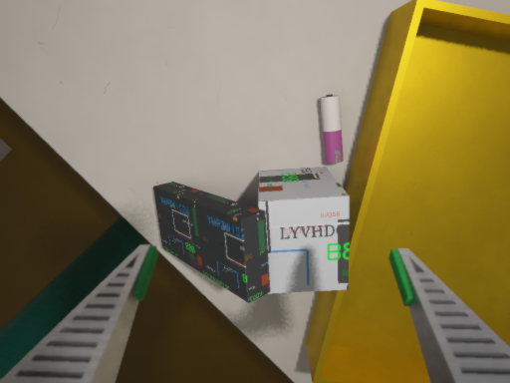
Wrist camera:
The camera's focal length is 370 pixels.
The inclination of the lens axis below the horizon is 74 deg.
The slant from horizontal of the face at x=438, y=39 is 0 deg.
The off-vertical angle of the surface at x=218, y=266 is 41 deg.
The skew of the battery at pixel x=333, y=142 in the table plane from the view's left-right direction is 83 deg.
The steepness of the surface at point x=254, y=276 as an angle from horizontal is 41 deg.
